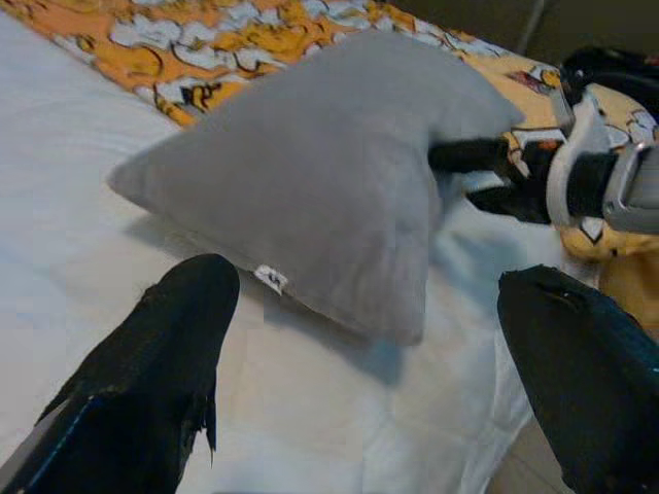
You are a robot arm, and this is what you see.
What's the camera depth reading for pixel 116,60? 63 centimeters
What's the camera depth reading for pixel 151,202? 33 centimeters
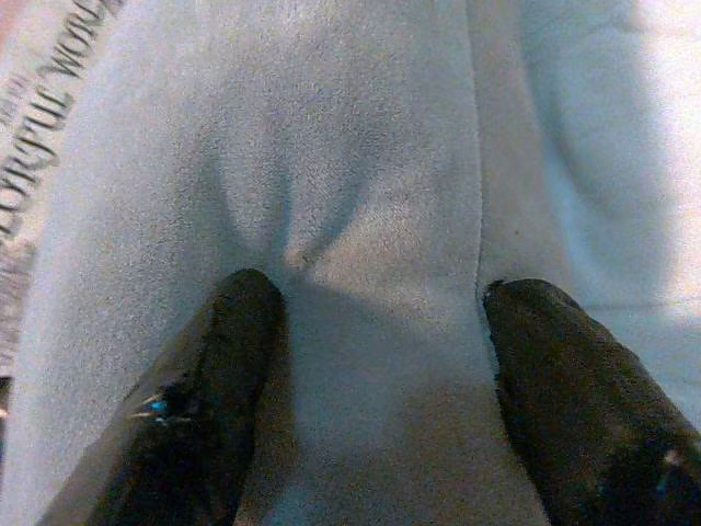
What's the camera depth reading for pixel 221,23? 10 centimeters
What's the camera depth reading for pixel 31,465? 9 centimeters
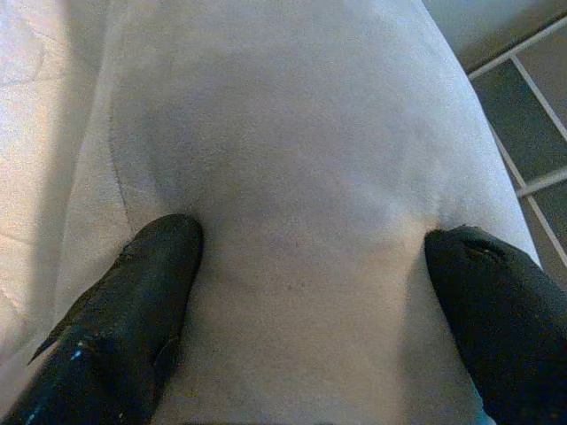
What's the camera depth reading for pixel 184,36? 11 centimeters
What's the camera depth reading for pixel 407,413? 8 centimeters
